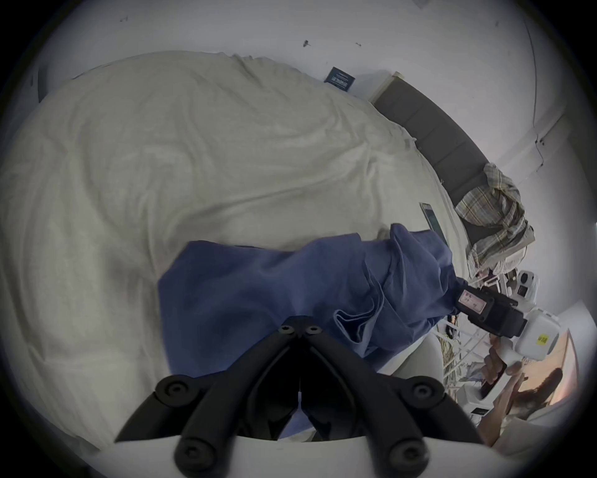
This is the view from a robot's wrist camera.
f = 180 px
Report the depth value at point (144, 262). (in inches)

4.3

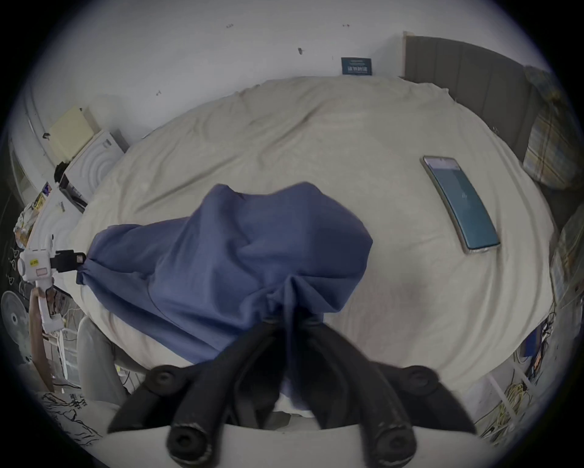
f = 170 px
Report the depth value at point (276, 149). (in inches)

10.4

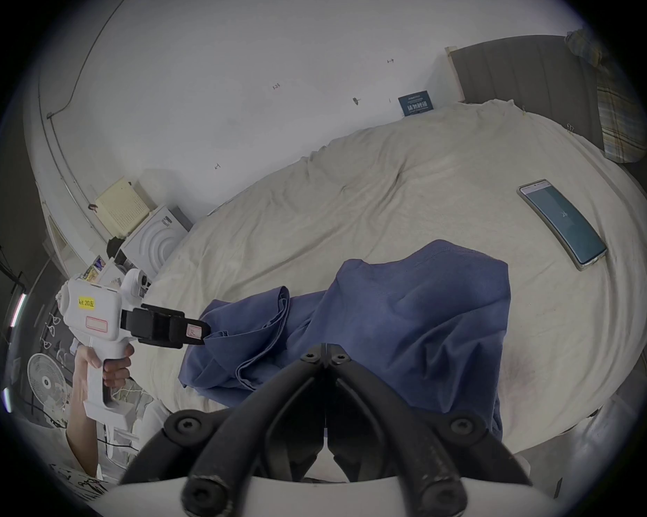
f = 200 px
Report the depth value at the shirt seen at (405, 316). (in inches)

5.2

